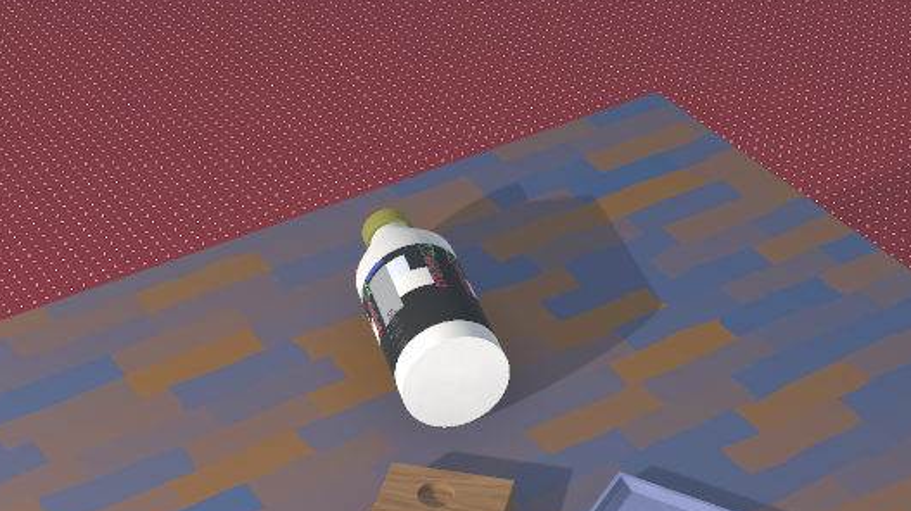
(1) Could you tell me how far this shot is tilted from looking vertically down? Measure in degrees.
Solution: 55
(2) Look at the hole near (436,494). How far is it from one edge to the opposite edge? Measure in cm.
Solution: 2
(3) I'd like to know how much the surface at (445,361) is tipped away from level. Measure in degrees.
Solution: 90
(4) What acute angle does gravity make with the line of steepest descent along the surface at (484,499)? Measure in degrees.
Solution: 90
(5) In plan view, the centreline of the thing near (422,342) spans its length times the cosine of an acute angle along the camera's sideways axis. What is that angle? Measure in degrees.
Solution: 74
